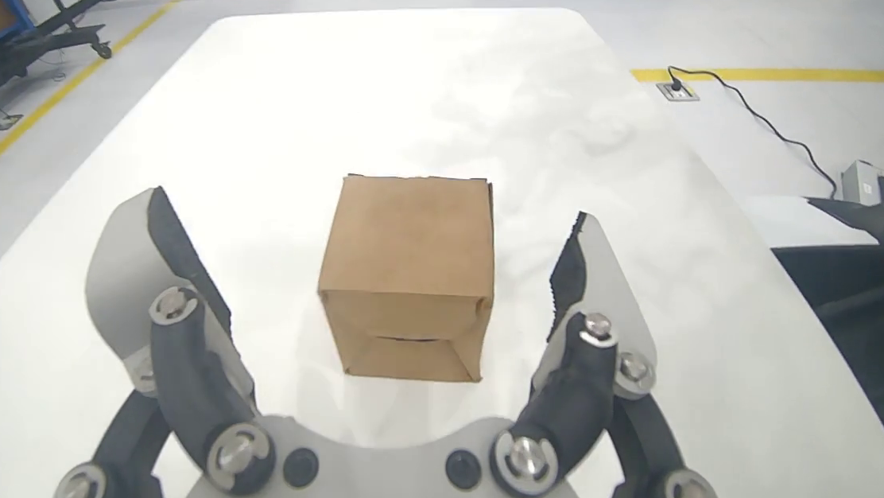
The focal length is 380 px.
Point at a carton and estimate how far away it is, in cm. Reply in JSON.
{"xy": [410, 258], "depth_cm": 16.9}
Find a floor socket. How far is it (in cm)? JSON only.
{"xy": [681, 92], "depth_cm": 143.9}
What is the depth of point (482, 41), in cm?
52.1
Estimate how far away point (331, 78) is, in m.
0.470
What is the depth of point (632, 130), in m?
0.367
